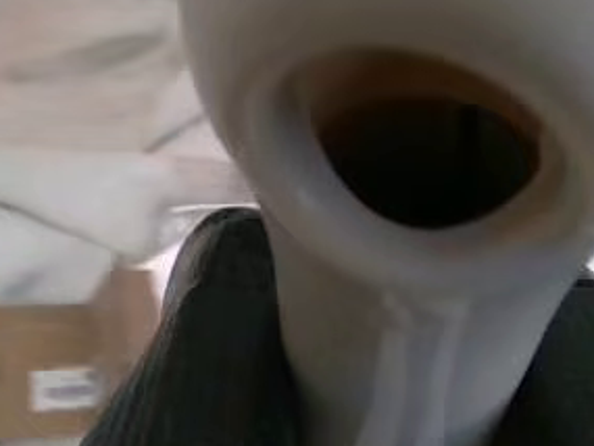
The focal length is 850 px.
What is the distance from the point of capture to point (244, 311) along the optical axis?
2.96 inches

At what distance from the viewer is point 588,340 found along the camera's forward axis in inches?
2.96

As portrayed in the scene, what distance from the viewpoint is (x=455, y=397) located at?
6.7 centimetres

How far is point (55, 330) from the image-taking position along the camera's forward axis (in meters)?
0.925

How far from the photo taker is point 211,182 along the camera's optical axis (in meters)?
1.072

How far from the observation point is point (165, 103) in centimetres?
114.0

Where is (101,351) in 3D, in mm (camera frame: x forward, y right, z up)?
(906, -206, -136)

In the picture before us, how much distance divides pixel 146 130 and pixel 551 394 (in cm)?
107.2

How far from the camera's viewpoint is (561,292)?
6.3 centimetres

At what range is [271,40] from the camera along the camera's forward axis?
62 mm

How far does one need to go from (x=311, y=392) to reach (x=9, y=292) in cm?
96.1

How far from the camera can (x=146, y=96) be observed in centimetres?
114.5

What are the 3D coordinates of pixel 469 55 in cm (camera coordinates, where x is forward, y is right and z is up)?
(5.9, 1.2, 1.2)

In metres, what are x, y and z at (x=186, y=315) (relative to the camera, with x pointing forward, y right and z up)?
(0.075, -0.010, -0.008)
